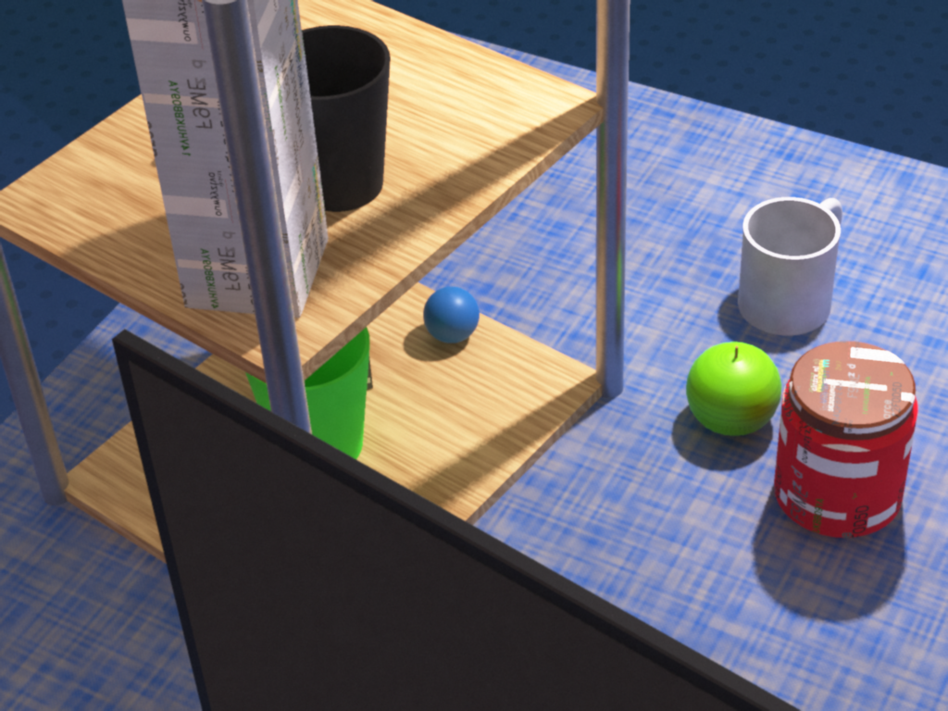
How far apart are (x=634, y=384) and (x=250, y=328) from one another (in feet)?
1.353

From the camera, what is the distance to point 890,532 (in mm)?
1287

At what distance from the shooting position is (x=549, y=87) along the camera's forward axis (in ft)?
4.035

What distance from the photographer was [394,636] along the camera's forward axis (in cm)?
80.8

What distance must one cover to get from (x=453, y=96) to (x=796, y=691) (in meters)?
0.443

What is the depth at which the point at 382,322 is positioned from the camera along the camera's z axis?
1.446 metres

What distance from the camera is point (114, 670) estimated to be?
48.48 inches

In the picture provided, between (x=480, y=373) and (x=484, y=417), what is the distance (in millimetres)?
46

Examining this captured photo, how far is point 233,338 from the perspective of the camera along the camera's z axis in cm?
106.9

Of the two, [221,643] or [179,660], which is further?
[179,660]

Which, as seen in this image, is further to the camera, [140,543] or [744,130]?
[744,130]

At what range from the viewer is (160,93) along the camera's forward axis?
0.980m

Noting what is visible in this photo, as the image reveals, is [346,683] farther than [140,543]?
No

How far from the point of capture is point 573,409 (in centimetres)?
136.9

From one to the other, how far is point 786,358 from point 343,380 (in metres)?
0.358

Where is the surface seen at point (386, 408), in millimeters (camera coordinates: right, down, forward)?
(-64, 39, 1378)

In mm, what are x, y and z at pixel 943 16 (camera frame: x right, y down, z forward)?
(802, -579, 3201)
